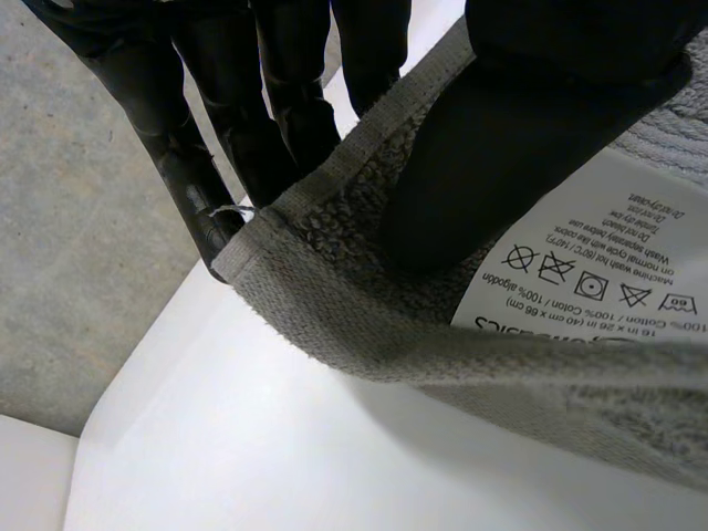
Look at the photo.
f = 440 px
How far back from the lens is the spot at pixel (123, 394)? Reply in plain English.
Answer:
0.464m or so.
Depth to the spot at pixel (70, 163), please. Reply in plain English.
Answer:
It's 0.447m away.
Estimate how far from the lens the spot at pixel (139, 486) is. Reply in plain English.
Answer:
Approximately 0.329m.
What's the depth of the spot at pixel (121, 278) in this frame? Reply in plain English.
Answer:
Looks like 0.497m.
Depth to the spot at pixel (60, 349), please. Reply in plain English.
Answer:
About 0.487m from the camera.
